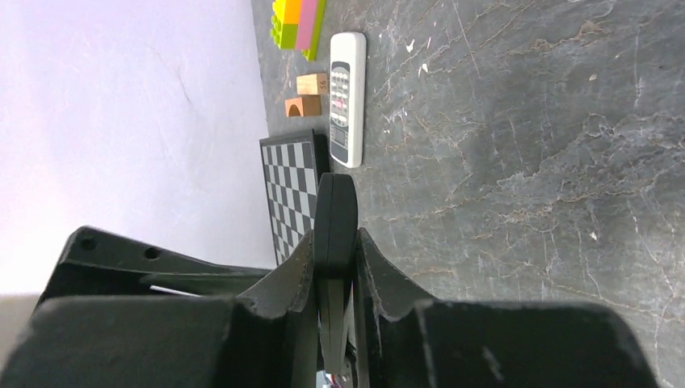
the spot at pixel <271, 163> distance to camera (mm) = 662
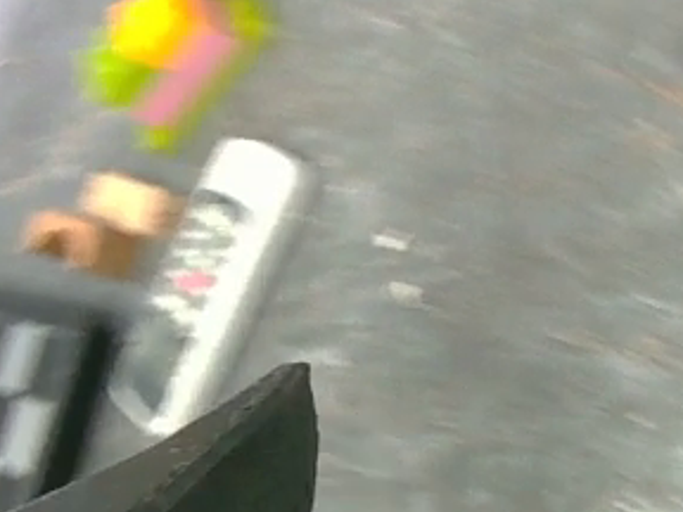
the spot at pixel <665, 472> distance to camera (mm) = 284
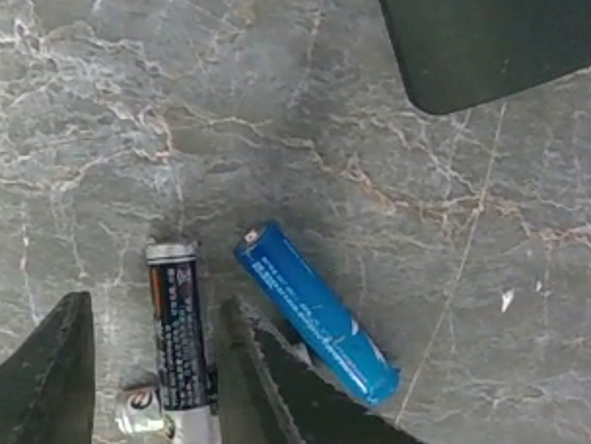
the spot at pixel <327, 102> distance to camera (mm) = 165
